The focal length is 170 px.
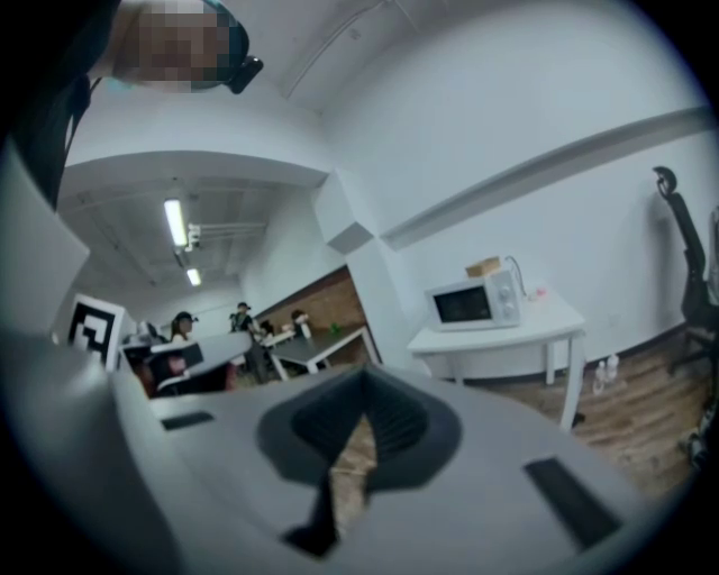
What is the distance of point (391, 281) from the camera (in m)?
1.307

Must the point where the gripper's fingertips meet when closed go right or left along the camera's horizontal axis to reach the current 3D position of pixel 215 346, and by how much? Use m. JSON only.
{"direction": "left", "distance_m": 0.127}

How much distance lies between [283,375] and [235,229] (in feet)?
8.235

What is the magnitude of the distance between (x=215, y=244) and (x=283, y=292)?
8.116 feet

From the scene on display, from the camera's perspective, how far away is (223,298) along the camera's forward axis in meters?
5.004

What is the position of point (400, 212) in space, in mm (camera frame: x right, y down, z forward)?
(273, -510, 1165)

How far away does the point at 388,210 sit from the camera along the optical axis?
122.2cm

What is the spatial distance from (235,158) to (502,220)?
173.3cm

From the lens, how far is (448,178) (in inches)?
35.11

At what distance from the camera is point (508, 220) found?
83.3 cm

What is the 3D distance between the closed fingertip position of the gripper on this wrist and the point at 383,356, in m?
1.588

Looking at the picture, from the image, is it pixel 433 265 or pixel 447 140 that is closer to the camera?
pixel 447 140

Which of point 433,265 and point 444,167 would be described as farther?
point 433,265

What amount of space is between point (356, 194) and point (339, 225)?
0.297 m

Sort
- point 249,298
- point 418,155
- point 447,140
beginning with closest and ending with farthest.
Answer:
1. point 447,140
2. point 418,155
3. point 249,298

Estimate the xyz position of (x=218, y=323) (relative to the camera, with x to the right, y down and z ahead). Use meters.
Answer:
(-5.001, 1.435, 4.697)

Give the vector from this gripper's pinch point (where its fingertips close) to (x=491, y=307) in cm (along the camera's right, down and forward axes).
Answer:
(55.6, 5.2, 51.0)

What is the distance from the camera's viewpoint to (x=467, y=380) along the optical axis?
1.209 metres

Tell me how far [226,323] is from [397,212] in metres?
6.567

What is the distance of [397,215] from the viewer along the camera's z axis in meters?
1.185

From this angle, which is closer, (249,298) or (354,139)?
(354,139)

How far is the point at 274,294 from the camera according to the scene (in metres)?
3.210

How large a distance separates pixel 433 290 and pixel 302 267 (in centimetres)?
188.9

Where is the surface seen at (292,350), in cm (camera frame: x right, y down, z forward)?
(-80.4, 78.2, 176.5)

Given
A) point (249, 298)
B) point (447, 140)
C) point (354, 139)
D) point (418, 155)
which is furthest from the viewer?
point (249, 298)

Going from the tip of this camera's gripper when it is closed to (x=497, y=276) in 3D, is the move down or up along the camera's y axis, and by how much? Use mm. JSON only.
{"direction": "up", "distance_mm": 76}

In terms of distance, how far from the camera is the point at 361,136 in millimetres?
1184
